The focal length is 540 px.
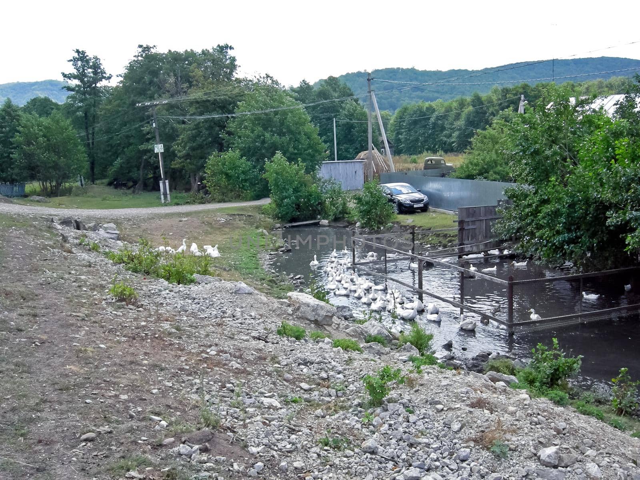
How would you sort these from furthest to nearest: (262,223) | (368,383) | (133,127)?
(133,127)
(262,223)
(368,383)

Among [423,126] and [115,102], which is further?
[423,126]

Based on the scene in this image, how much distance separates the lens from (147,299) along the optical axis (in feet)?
35.8

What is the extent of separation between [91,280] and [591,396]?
9.76 meters

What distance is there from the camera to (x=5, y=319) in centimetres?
815

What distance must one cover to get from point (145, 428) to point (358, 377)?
3185 mm

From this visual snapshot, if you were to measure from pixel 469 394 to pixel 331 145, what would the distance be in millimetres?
59493

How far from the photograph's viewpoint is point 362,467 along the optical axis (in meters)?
5.37

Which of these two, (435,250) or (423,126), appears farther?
(423,126)

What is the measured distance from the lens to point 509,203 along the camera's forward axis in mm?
19688

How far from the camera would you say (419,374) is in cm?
762

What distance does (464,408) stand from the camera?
6398mm

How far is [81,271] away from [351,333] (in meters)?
6.35

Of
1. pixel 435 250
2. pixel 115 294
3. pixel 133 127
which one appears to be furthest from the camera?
pixel 133 127

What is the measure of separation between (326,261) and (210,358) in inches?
540

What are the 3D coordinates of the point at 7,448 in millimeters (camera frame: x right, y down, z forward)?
(-2731, 1817, 4754)

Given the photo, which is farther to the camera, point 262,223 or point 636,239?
point 262,223

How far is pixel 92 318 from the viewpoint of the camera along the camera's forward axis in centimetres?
880

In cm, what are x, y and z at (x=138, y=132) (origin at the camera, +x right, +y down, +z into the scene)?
(-1595, -946, 4781)

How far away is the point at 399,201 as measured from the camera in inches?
1137

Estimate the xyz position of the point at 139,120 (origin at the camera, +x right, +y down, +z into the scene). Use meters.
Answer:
(-15.71, -10.42, 47.41)

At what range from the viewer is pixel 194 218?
1102 inches

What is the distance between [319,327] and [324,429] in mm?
4661
